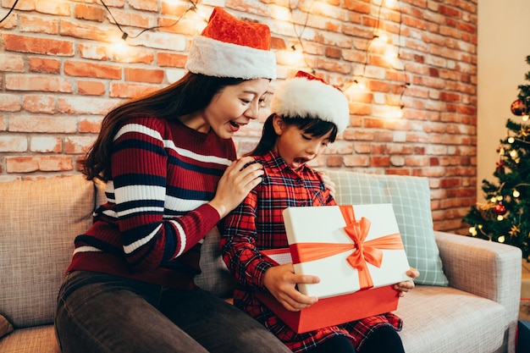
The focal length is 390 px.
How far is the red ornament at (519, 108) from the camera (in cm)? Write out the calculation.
Endpoints: (518, 98), (518, 116)
Physical span ≈ 10.4 cm
Span in the image = 116 - 98 = 18 px
Distance from the camera = focal length * physical span / span in the image = 390 * 10.4 / 18 = 225.3 cm
